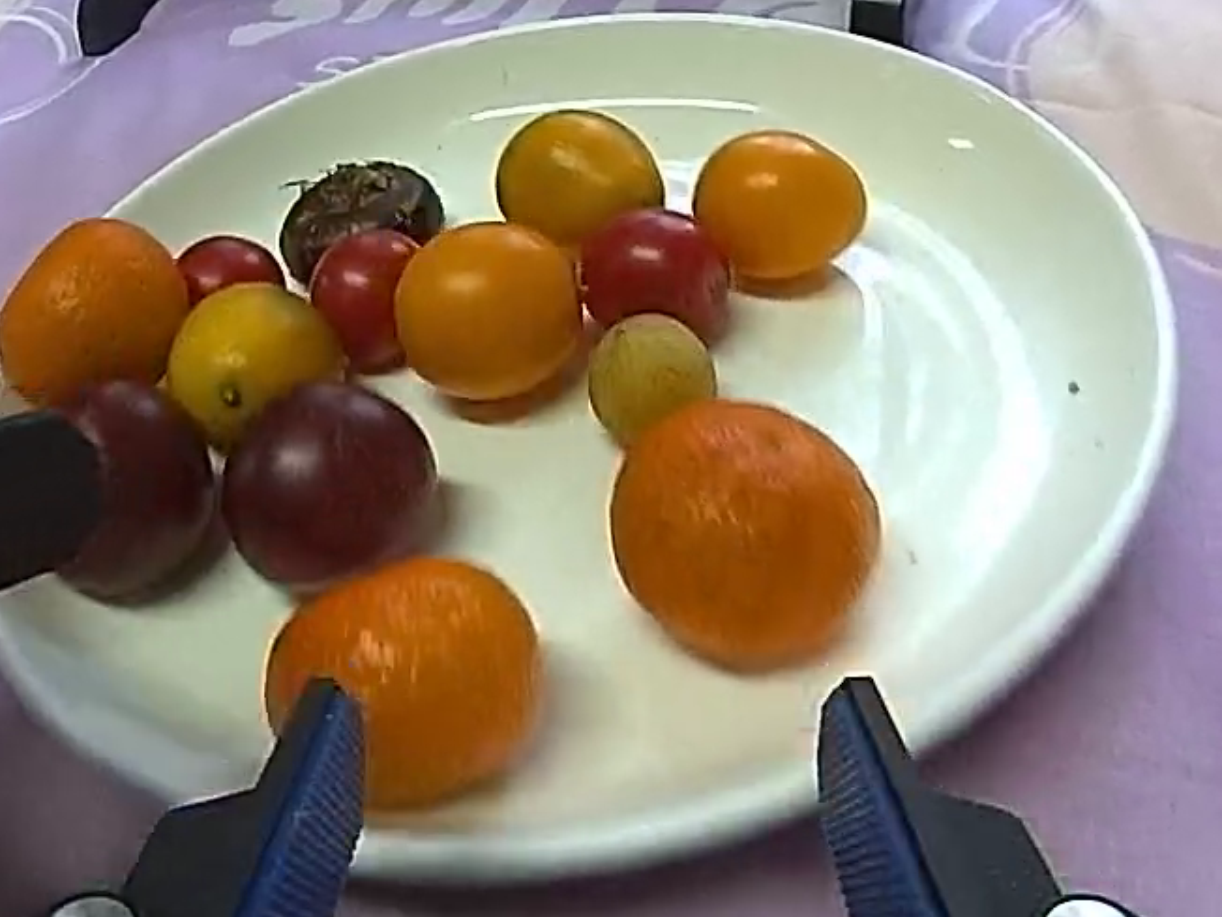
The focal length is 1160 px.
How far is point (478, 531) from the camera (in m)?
0.22
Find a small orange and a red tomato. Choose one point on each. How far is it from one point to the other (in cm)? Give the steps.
Small orange: pixel (437, 657), depth ~ 15.9 cm
Red tomato: pixel (645, 259), depth ~ 23.7 cm
Difference in the image plane ~ 7.4 cm
Depth difference = 23.7 - 15.9 = 7.8 cm
Total distance = sqrt(difference in the image plane**2 + depth difference**2) = sqrt(7.4**2 + 7.8**2) = 10.8 cm
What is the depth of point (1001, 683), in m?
0.15
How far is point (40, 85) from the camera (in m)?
0.44
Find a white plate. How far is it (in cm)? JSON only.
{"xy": [988, 344], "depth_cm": 23.8}
